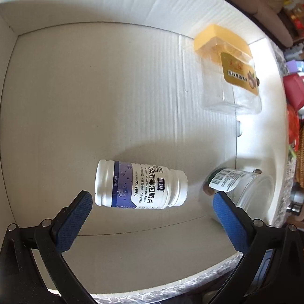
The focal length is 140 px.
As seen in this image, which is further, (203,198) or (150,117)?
(203,198)

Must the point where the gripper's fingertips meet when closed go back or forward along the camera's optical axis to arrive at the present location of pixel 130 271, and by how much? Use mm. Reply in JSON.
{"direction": "back", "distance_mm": 24}

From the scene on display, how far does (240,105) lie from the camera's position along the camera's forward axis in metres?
0.141

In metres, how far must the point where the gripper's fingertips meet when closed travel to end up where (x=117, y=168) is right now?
0.037

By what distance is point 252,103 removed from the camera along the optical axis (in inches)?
5.76

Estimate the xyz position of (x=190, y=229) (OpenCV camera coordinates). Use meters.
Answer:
(0.053, 0.110, 0.177)

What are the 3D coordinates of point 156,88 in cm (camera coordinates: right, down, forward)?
(0.6, -7.7, 16.2)

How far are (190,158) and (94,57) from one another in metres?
0.175

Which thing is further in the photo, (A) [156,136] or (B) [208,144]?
(B) [208,144]

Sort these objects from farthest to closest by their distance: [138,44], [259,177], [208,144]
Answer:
[208,144]
[138,44]
[259,177]

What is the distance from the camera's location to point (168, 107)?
0.170m

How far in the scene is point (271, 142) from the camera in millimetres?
145

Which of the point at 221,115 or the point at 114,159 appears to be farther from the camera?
the point at 221,115

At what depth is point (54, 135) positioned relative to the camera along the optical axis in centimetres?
13.0

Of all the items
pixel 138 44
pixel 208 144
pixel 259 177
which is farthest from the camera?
pixel 208 144

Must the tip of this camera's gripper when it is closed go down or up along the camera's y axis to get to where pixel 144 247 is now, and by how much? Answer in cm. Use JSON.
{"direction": "down", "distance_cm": 8.1}

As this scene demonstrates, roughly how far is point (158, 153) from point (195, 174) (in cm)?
6.3

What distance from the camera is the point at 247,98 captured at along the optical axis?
140mm

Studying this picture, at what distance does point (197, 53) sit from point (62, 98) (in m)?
0.195

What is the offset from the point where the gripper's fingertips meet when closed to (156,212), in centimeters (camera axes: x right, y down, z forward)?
(0.6, 4.5, 4.5)

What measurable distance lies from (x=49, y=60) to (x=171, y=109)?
0.169 meters

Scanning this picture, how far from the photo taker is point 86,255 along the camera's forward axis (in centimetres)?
12.0

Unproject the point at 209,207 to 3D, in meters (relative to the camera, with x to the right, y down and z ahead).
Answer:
(0.085, 0.082, 0.192)

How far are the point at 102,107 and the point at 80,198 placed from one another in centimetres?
9.8

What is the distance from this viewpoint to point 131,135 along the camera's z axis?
15.8cm

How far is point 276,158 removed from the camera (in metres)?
0.140

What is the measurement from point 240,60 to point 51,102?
0.229 m
